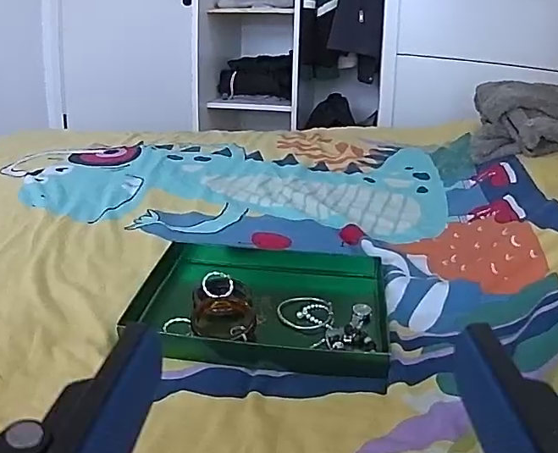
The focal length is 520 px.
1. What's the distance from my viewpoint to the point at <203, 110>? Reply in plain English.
The camera is 200 cm from the point at <203, 110>.
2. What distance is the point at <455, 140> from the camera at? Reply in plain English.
It's 131 cm away.
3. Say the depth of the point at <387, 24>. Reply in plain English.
Roughly 169 cm from the viewpoint.
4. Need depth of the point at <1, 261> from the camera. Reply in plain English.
Depth: 73 cm.
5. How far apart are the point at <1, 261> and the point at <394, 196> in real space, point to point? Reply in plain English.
Looks like 72 cm.
